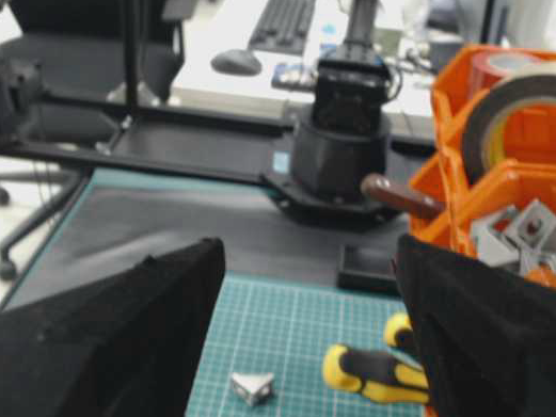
What's the straight distance from pixel [474, 292] over to pixel [32, 177]? [centimeters]
204.3
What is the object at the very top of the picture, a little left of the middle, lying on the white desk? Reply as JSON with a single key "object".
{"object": "computer keyboard"}
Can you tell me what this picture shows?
It shows a workbench seen between two dark gripper fingers, with a small metal piece and yellow-and-black tools on a green grid mat, orange bins holding tape and metal parts on the right, and a black robot-like base and a white desk behind.
Which of pixel [36, 352] or pixel [196, 224] is the shorter distance from the camera?
pixel [36, 352]
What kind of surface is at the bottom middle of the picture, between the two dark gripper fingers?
It is a green mat marked with a grid of lines.
i need the depth for the bright orange plastic container rack near [515, 191]
[centimeters]
39.5
